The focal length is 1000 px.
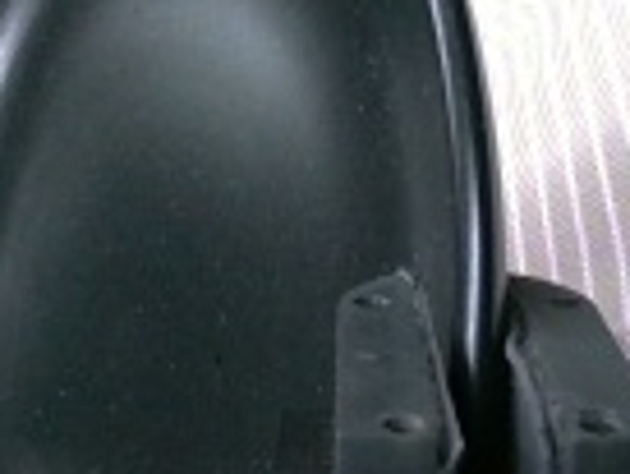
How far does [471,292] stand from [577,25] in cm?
32.7

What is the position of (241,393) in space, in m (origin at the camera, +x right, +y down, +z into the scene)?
(-0.013, 0.029, 0.183)

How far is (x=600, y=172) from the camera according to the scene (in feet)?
1.107

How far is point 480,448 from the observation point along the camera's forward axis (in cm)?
9.0

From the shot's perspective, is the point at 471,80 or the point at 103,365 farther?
the point at 103,365

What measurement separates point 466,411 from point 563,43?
329 mm

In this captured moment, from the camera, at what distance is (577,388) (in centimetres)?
8.0

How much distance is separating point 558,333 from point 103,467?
14.2 centimetres

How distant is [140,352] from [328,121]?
0.221 feet

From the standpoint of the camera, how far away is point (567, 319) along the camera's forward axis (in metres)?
0.093

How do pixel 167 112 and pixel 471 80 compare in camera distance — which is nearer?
pixel 471 80

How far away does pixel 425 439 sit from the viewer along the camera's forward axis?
0.075 metres

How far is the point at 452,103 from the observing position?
102 mm

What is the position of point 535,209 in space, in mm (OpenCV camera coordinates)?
(79, -10, 355)

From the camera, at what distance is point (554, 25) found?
40.8cm

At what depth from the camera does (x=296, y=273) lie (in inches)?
7.00

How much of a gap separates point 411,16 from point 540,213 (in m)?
0.220

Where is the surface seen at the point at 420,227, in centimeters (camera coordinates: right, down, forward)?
(1.5, -0.1, 14.3)

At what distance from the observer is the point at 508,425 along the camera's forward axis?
0.292 feet

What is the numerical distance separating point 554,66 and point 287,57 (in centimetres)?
23.3
